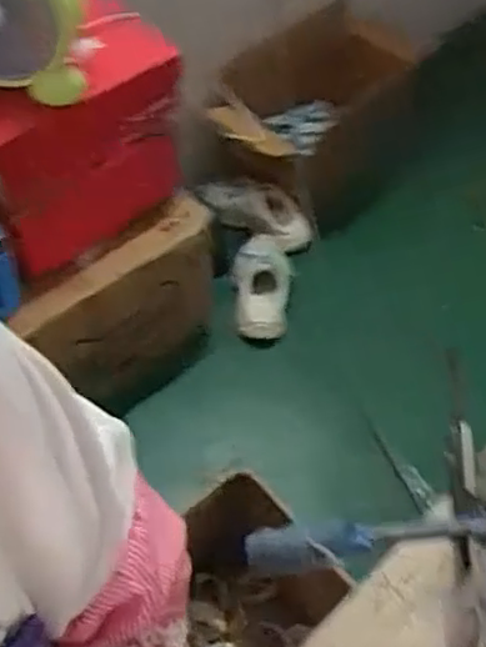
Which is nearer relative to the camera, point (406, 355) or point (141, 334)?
point (141, 334)

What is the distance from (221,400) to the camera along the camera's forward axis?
1.564 meters

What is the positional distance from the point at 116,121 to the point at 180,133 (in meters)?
0.407

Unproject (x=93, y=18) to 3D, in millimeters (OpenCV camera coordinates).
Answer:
(-219, -447, 1129)

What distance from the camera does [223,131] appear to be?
1522 mm

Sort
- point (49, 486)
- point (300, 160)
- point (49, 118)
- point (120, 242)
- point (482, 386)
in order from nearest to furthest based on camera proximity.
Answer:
point (49, 486) → point (49, 118) → point (120, 242) → point (482, 386) → point (300, 160)

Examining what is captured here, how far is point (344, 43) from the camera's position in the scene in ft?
5.867

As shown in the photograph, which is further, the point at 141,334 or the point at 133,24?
the point at 141,334

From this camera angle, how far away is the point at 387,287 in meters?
1.540

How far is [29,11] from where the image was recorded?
39.46 inches

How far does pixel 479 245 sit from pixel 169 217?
2.049 feet

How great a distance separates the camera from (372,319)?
1.549m

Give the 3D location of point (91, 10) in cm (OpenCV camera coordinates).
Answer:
(-22.1, -45.7, 112.6)

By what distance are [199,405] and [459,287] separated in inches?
22.06

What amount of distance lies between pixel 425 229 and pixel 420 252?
0.167 ft

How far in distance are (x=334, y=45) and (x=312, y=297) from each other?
2.080 ft

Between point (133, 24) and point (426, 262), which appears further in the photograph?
point (426, 262)

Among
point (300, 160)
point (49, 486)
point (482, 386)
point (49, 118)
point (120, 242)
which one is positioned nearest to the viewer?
point (49, 486)

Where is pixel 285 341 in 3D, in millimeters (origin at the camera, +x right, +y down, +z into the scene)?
(86, 36, 1578)

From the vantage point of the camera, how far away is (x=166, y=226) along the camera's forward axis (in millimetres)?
1289

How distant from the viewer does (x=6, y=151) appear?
1107mm

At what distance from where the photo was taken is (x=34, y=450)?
26.9 centimetres

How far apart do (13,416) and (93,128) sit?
2.956ft
